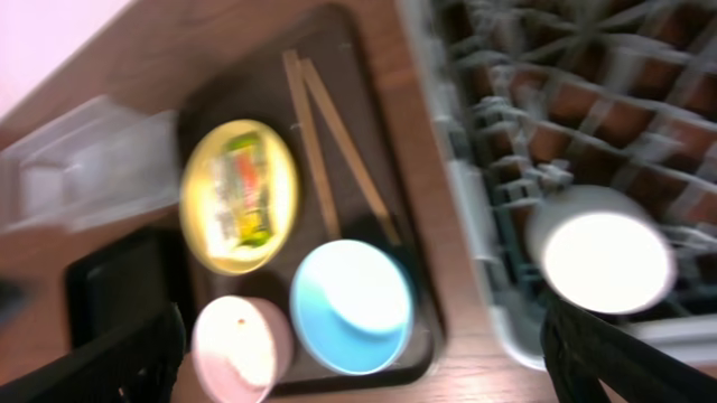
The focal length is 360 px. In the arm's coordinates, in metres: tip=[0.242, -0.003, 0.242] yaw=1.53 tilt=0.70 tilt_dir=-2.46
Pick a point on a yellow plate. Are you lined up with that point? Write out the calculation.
Yellow plate: pixel (244, 259)
Spot straight below the gripper: (474, 271)
Offset right in the image ≈ -0.290 m
Offset up in the image ≈ -0.014 m (measured parallel to the ground, though from here the point appears above the landing spot)
Image right, in the arm's axes = (cos(yaw), sin(yaw)) = (cos(1.53), sin(1.53)) = (0.041, 0.999)
Image up, in the arm's axes = (-sin(yaw), cos(yaw)) = (-0.999, 0.041)
Move = offset right × image right + offset up × image up = -0.290 × (0.041, 0.999) + (-0.014) × (-0.999, 0.041) = (0.002, -0.290) m
Goal = tip + move = (0.242, -0.003) + (0.002, -0.290) = (0.244, -0.293) m
Distance to move = √(0.002² + (-0.290)²) = 0.290 m
Lined up (within 0.02 m)? 0.290 ≥ 0.02, so no
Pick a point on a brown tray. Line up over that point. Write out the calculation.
Brown tray: pixel (248, 94)
Spot straight below the gripper: (474, 271)
Offset right in the image ≈ -0.292 m
Offset up in the image ≈ 0.193 m
Image right, in the arm's axes = (cos(yaw), sin(yaw)) = (cos(1.53), sin(1.53)) = (0.041, 0.999)
Image up, in the arm's axes = (-sin(yaw), cos(yaw)) = (-0.999, 0.041)
Move = offset right × image right + offset up × image up = -0.292 × (0.041, 0.999) + 0.193 × (-0.999, 0.041) = (-0.205, -0.284) m
Goal = tip + move = (0.242, -0.003) + (-0.205, -0.284) = (0.037, -0.287) m
Distance to move = √((-0.205)² + (-0.284)²) = 0.350 m
Lined up before moving (within 0.02 m)? 0.350 ≥ 0.02, so no
